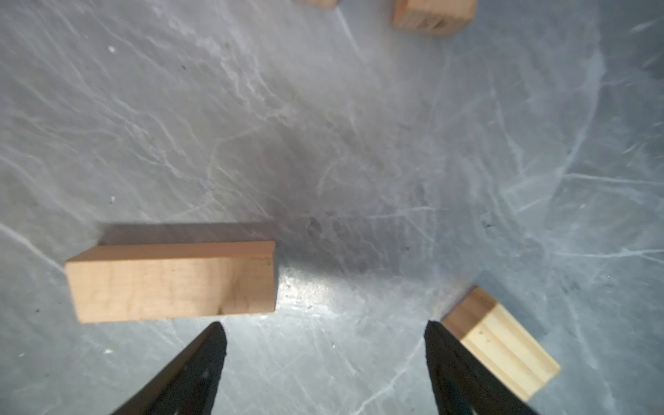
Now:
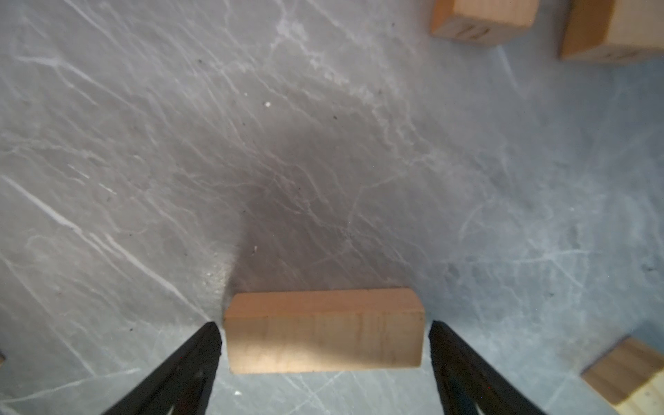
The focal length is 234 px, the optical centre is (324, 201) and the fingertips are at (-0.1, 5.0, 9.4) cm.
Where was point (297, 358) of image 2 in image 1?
[149, 305]
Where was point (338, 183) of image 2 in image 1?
[193, 134]
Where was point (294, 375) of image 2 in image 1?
[167, 330]
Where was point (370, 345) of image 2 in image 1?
[222, 291]
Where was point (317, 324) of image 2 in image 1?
[166, 269]
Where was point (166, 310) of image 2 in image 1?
[19, 264]
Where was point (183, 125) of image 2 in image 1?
[19, 65]
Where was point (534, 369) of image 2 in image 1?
[399, 319]
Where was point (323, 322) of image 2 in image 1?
[172, 267]
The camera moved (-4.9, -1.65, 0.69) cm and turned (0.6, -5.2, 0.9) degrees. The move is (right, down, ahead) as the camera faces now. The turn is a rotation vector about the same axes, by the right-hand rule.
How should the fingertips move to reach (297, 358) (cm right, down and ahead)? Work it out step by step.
Same point in image 1: (149, 305)
Lens distortion: small
Without the rotation = (149, 305) rotated by (-0.6, 5.2, -0.9) degrees = (181, 304)
Parallax in x = 181 - 297 = -116 px
Pixels from centre = 181 - 324 = -143 px
Depth = (focal length * move right - pixels from centre * move ahead) / parallax = (234 * (-4.9) - (-143) * 0.69) / (-116) = (-1146.6 - (-98.67)) / (-116) = -1047.93 / (-116) = 9.0 cm
Right of the camera ≈ -1.0 cm
Down from the camera ≈ 5.7 cm
From the fingertips = (right, down, depth) - fingertips = (-1.0, 5.7, 9.0) - (-0.1, 5.0, 9.4) = (-0.9, 0.7, -0.4) cm
Is that point where the fingertips would close? yes
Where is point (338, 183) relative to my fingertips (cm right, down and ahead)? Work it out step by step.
Same point in image 1: (193, 134)
Lens distortion: small
Without the rotation = (193, 134) rotated by (-0.6, 5.2, -0.9) degrees = (219, 141)
Parallax in x = 219 - 338 = -119 px
Pixels from centre = 219 - 324 = -105 px
Depth = (focal length * move right - pixels from centre * move ahead) / parallax = (234 * (-4.9) - (-105) * 0.69) / (-119) = (-1146.6 - (-72.45)) / (-119) = -1074.15 / (-119) = 9.0 cm
Right of the camera = (x - centre x) * depth / focal length = (338 - 324) * 9.0 / 234 = 0.5 cm
Down from the camera = (y - centre y) * depth / focal length = (183 - 201) * 9.0 / 234 = -0.7 cm
From the fingertips = (right, down, depth) - fingertips = (0.5, -0.7, 9.0) - (-0.1, 5.0, 9.4) = (0.6, -5.7, -0.4) cm
Is that point where the fingertips would close? no
